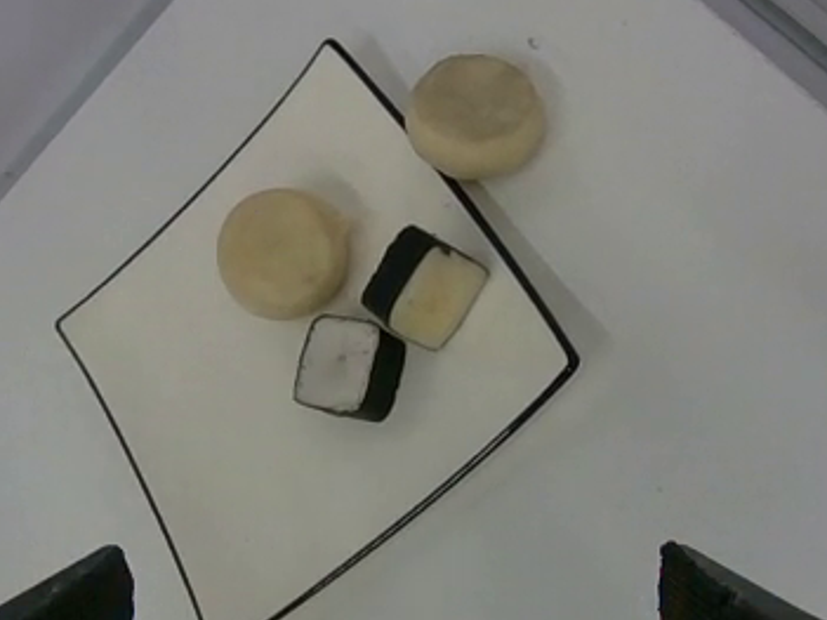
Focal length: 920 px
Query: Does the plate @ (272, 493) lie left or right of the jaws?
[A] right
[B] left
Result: [B] left
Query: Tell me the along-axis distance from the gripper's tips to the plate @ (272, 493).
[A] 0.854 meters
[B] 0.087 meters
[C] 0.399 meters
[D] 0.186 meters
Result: [D] 0.186 meters
